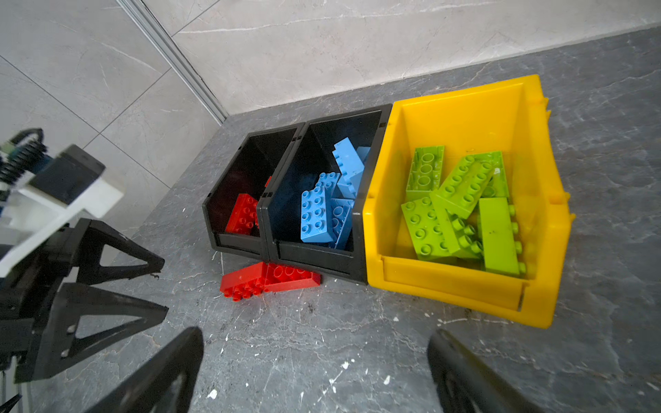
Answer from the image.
the yellow bin at pixel column 494, row 116 long side: 18.6 cm
the black bin at pixel column 361, row 125 distance from the yellow bin at pixel column 494, row 116: 13.3 cm
the yellow bin at pixel column 494, row 116 z distance from camera: 22.2 cm
estimated depth of the stud-up blue brick at pixel column 315, row 204: 26.8 cm
